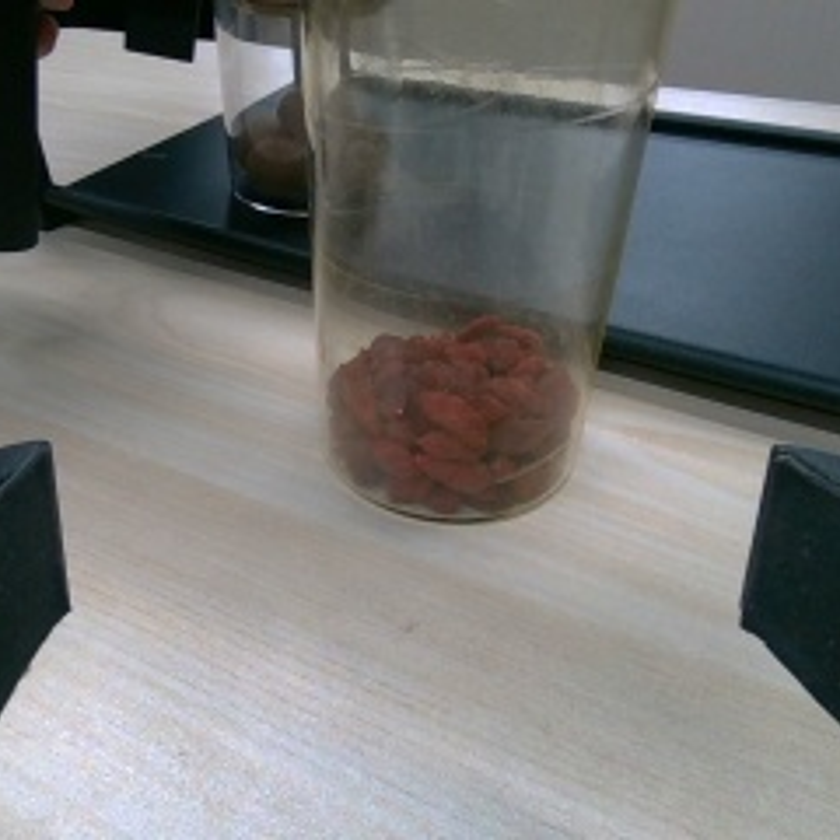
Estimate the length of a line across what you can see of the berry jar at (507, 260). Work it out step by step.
Actual span ≈ 6.1 cm
Edge pixels: (313, 260), (617, 260)
Span in the image = 617 - 313 = 304 px
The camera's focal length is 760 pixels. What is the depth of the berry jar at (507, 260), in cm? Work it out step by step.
Depth = focal length × actual span / span in the image = 760 × 6.1 / 304 = 15.2 cm
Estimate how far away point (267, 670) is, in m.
0.146
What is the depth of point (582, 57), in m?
0.119
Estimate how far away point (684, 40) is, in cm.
141.0
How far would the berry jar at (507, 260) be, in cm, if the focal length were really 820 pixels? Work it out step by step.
Depth = focal length × actual span / span in the image = 820 × 6.1 / 304 = 16.5 cm
